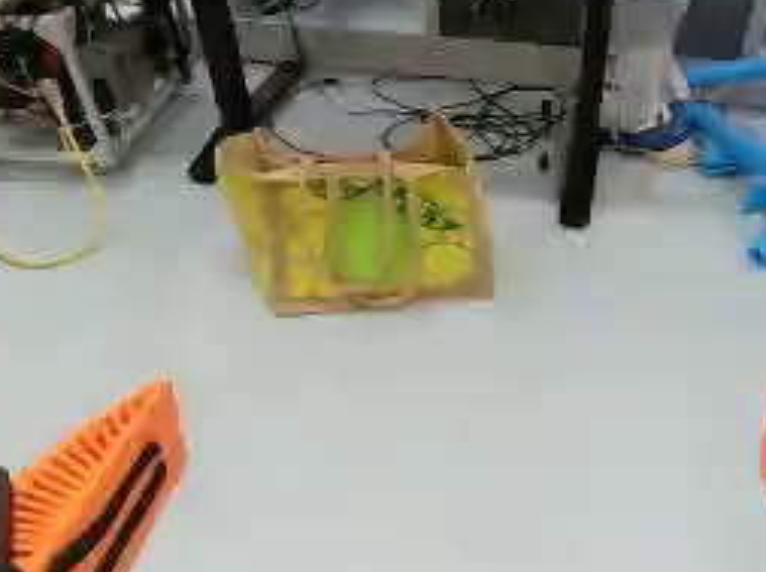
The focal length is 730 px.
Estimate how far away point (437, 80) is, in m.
2.136
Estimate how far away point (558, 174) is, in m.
1.770
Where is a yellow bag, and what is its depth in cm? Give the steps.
Position in the image: (340, 231)
Endpoints: (240, 227), (479, 204)
Size in pixels = sqrt((479 - 240)**2 + (227 - 204)**2) = 240 px
Physical size ~ 45.8 cm
Depth = focal length * physical size / size in pixels = 730 * 45.8 / 240 = 139.3 cm
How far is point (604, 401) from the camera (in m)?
1.256
